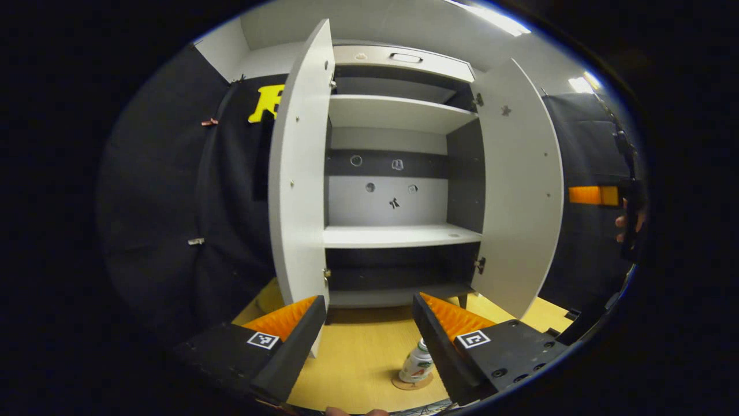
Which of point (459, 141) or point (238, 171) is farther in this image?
point (238, 171)

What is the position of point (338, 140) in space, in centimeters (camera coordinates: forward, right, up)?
(68.7, -12.1, 32.1)

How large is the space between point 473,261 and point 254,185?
1052mm

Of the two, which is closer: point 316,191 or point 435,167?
point 316,191

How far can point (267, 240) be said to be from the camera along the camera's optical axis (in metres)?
0.875

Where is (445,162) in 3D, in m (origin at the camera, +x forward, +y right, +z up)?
(0.745, 0.343, 0.244)

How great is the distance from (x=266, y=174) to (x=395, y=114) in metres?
0.714

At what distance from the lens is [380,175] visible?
2.353 ft

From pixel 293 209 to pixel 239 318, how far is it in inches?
25.07

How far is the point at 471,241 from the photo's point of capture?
0.483 meters

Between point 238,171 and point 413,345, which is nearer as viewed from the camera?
point 413,345

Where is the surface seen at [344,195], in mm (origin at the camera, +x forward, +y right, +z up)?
(710, -92, 65)

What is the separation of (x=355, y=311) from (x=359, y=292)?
14.6 cm

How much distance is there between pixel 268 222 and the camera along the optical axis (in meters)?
0.870

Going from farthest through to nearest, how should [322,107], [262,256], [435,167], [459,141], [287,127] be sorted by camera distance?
[262,256] → [435,167] → [459,141] → [322,107] → [287,127]

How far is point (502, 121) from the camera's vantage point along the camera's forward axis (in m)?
0.354

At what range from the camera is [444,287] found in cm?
53.2

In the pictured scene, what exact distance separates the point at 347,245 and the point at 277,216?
273 mm

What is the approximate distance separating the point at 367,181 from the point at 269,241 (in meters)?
0.637

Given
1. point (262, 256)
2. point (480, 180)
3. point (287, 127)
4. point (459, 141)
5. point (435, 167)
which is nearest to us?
point (287, 127)

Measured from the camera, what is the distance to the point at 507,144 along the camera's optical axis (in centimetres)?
36.2

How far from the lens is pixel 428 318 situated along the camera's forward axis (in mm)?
99

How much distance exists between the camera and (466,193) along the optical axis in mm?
607
